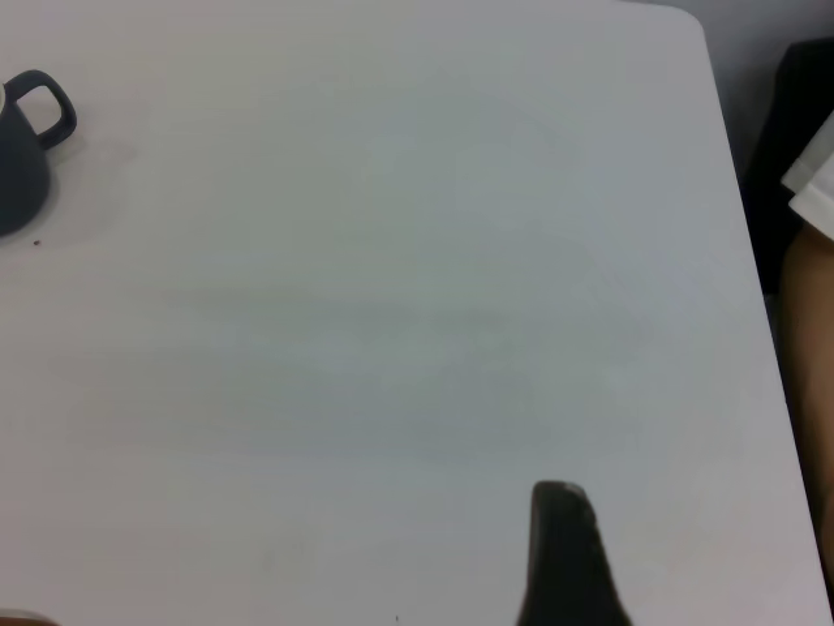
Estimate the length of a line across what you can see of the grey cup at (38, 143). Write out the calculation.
Physical span: about 9.6 cm
Edge pixels: (38, 71), (38, 213)
Apparent span = 213 - 71 = 142 px
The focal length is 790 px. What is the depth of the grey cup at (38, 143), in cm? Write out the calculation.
Depth = focal length * physical span / apparent span = 790 * 9.6 / 142 = 53.4 cm
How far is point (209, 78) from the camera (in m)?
0.639
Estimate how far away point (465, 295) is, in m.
0.550
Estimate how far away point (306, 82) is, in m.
0.644
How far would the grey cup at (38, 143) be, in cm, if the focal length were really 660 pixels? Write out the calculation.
Depth = focal length * physical span / apparent span = 660 * 9.6 / 142 = 44.6 cm
